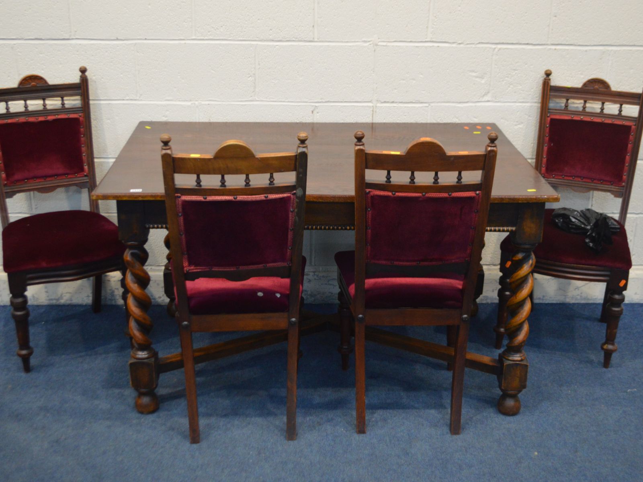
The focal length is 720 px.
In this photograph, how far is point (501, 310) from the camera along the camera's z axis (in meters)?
2.89

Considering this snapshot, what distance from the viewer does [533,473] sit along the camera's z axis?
217 cm

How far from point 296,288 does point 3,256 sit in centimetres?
126

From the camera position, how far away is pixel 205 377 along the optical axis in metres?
2.67

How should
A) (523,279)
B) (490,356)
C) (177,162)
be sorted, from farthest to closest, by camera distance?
1. (490,356)
2. (523,279)
3. (177,162)

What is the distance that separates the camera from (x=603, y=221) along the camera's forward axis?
2701 mm

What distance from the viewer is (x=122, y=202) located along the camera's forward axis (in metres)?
2.20

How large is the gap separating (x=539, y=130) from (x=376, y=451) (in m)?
1.50

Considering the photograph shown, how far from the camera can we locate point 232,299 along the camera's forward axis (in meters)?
2.22

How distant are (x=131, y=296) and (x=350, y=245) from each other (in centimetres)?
117

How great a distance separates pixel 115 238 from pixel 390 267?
1.11 m

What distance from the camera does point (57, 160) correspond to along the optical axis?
2.85 metres

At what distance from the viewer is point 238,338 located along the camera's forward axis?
8.65 ft

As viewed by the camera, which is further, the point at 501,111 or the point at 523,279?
the point at 501,111

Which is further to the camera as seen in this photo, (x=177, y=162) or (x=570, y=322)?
(x=570, y=322)

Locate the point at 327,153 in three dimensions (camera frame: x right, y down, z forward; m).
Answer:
(0.02, -0.31, 2.57)

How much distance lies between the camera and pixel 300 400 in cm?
253

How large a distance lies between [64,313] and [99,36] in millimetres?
1204

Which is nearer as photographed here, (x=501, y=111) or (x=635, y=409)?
(x=635, y=409)

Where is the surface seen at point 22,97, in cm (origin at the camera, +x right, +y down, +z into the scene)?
(-116, -56, 277)

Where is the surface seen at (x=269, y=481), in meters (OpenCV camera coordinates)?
(-0.16, 0.72, 2.13)

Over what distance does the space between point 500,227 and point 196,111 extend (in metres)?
1.39

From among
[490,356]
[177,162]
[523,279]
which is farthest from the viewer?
[490,356]
